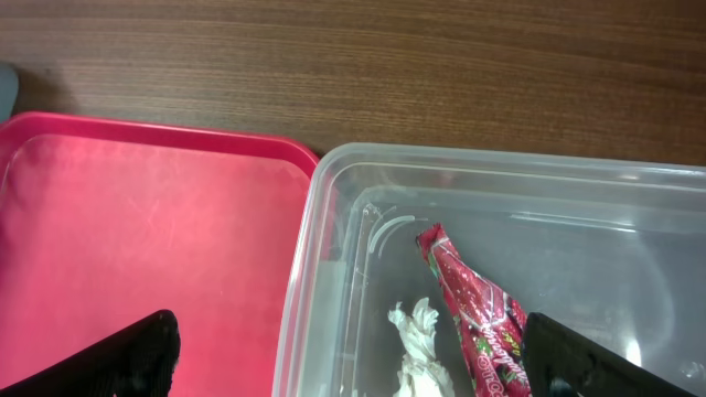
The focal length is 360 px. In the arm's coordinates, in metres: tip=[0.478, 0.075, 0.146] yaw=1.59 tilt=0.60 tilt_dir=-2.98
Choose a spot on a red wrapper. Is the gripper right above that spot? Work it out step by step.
Red wrapper: at (489, 314)
Going straight down, the gripper lands at: (373, 285)
Gap right in the picture ≈ 0.070 m
Gap up in the picture ≈ -0.015 m
Picture right, in the arm's axes = (cos(yaw), sin(yaw)) = (cos(1.59), sin(1.59)) = (-0.019, 1.000)
Picture up, in the arm's axes = (-sin(yaw), cos(yaw)) = (-1.000, -0.019)
Move = gap right × picture right + gap up × picture up = 0.070 × (-0.019, 1.000) + (-0.015) × (-1.000, -0.019) = (0.014, 0.070) m
Target = tip + move = (0.478, 0.075) + (0.014, 0.070) = (0.492, 0.145) m
Length of the move = √(0.014² + 0.070²) = 0.071 m
Lined up (within 0.02 m)? 0.071 ≥ 0.02, so no
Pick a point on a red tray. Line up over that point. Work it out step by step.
Red tray: at (150, 210)
Going straight down, the gripper lands at: (373, 285)
Gap right in the picture ≈ -0.171 m
Gap up in the picture ≈ 0.054 m
Picture right, in the arm's axes = (cos(yaw), sin(yaw)) = (cos(1.59), sin(1.59)) = (-0.019, 1.000)
Picture up, in the arm's axes = (-sin(yaw), cos(yaw)) = (-1.000, -0.019)
Move = gap right × picture right + gap up × picture up = -0.171 × (-0.019, 1.000) + 0.054 × (-1.000, -0.019) = (-0.051, -0.172) m
Target = tip + move = (0.478, 0.075) + (-0.051, -0.172) = (0.427, -0.097) m
Length of the move = √((-0.051)² + (-0.172)²) = 0.179 m
Lined up before moving (within 0.02 m)? 0.179 ≥ 0.02, so no
